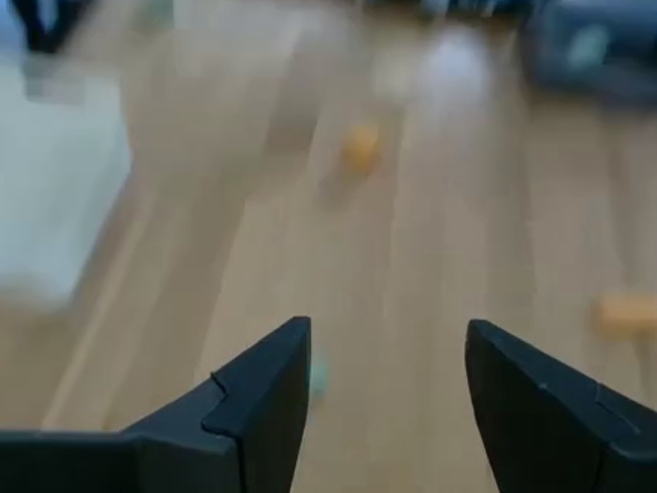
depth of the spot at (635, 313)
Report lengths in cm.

43.3

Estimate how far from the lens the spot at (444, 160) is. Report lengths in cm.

52.4

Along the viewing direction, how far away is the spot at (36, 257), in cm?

34.6

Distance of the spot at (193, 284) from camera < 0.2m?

nope

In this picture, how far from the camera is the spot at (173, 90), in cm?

54.0

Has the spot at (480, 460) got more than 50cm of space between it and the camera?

nope

